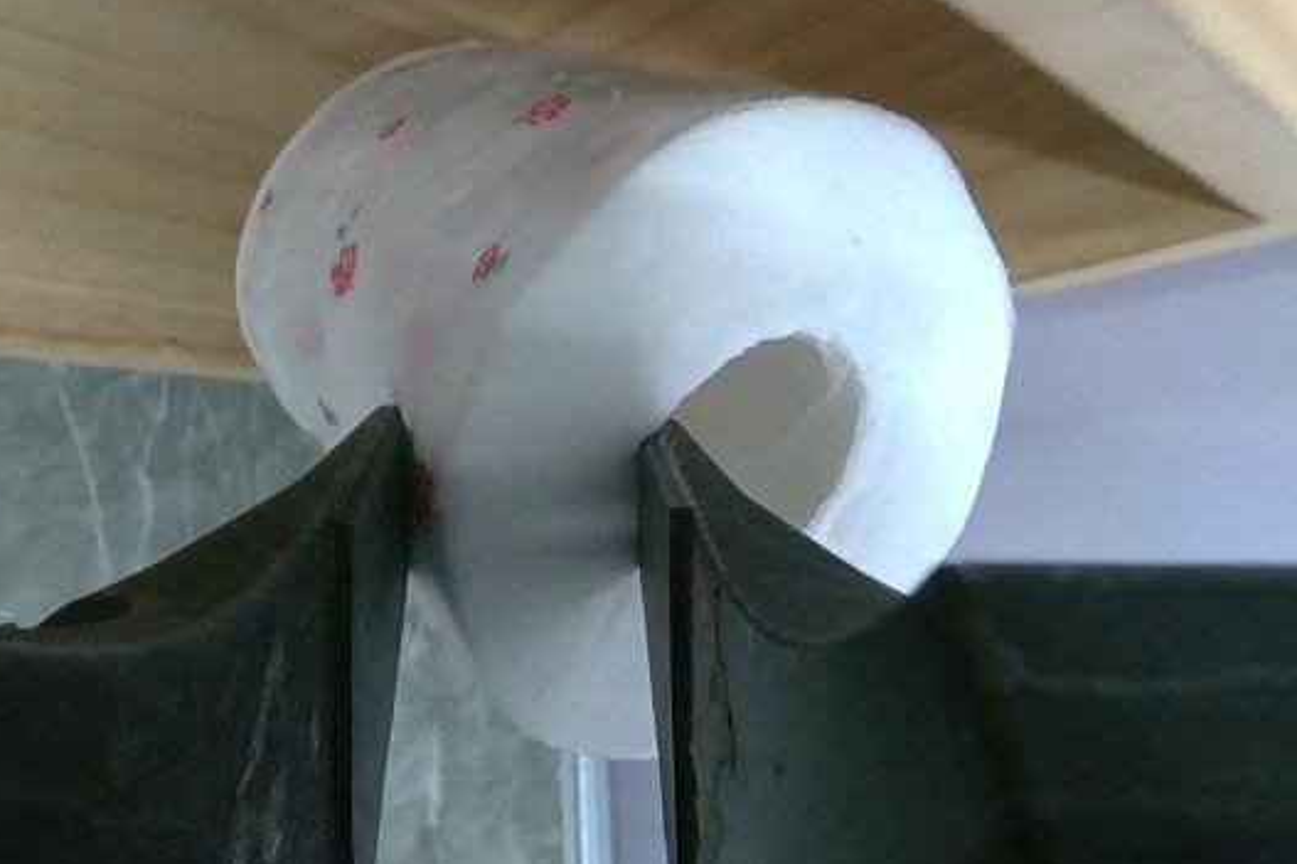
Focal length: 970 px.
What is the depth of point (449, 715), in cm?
34.0
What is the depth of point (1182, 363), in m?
0.288
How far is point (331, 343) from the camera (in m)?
0.167
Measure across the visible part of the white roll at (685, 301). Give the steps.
Actual size ≈ 8.5 cm
Edges: (426, 467), (935, 143)
Apparent size = √((935 − 426)² + (467 − 143)²) = 603 px
